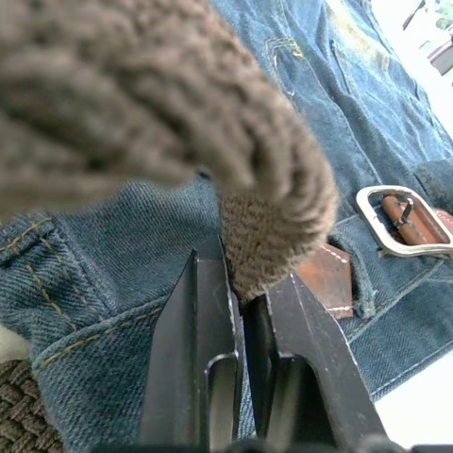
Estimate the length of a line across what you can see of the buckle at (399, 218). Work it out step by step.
Actual size ≈ 4.4 cm
Edges: (375, 186), (427, 254)
Size in the image = √((427 − 375)² + (254 − 186)²) = 86 px
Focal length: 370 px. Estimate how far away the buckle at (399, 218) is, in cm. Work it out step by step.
Depth = focal length × actual size / size in the image = 370 × 4.4 / 86 = 18.9 cm
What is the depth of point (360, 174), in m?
0.216
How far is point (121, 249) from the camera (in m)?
0.109
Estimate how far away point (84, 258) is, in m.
0.099
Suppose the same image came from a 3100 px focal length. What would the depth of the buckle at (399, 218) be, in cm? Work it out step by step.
Depth = focal length × actual size / size in the image = 3100 × 4.4 / 86 = 158.6 cm
